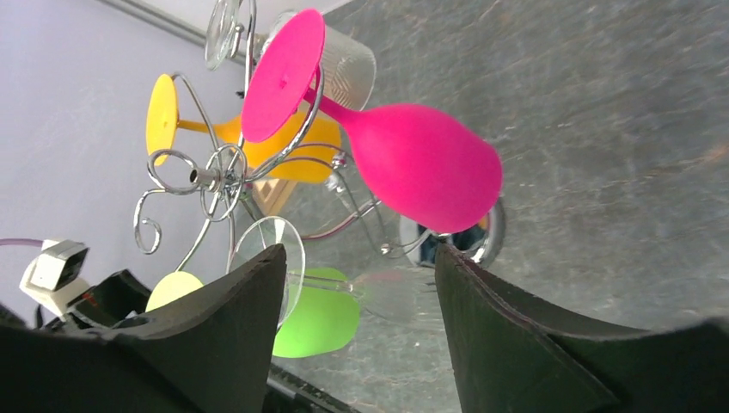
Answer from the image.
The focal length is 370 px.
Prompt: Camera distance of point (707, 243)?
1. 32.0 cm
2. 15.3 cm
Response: 1. 32.0 cm

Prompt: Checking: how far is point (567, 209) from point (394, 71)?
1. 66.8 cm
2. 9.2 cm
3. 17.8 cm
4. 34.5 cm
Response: 4. 34.5 cm

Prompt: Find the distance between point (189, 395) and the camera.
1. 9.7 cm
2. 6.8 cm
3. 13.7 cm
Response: 2. 6.8 cm

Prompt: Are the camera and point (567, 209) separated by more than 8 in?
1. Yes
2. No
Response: 1. Yes

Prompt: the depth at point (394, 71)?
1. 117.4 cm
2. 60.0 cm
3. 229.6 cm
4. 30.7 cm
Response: 2. 60.0 cm

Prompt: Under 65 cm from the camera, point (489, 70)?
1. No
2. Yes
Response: 2. Yes

